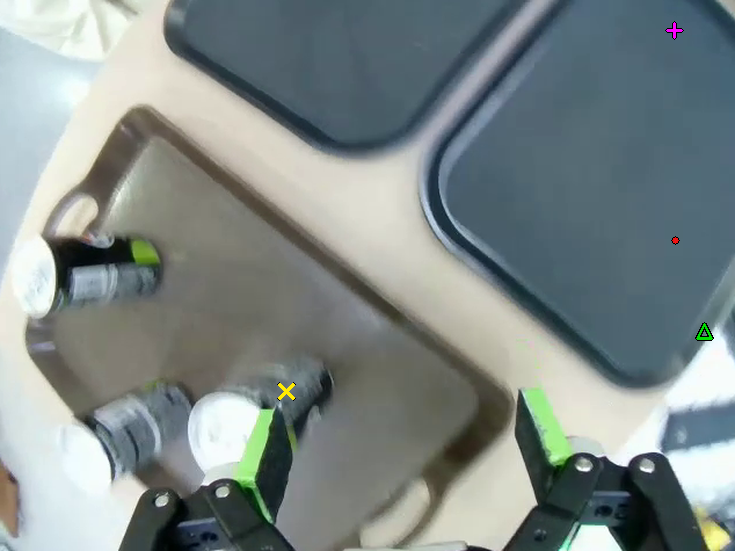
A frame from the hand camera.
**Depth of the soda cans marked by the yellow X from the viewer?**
about 23 centimetres

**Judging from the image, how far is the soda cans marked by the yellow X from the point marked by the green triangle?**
about 31 centimetres

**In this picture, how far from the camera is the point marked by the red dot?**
about 26 centimetres

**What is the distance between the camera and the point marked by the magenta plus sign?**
about 24 centimetres

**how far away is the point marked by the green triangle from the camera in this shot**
about 25 centimetres

